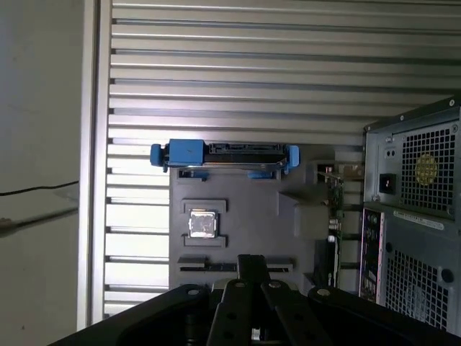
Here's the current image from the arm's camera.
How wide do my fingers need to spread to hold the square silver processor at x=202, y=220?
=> 3.5 cm
